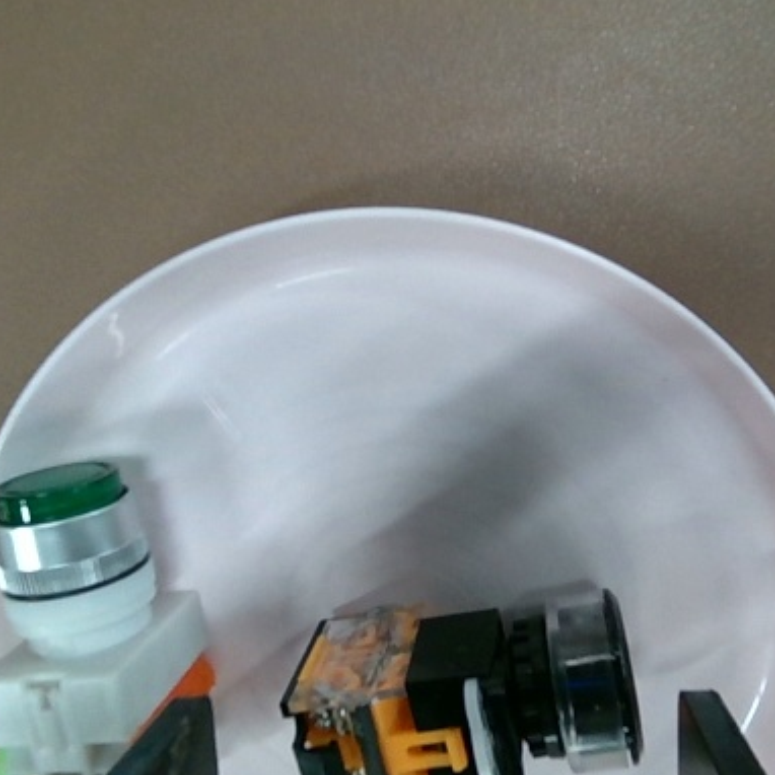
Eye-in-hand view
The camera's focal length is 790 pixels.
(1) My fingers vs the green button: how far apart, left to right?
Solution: From here, 73 millimeters to the left.
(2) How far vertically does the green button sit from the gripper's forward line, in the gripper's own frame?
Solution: The green button is 48 millimeters up.
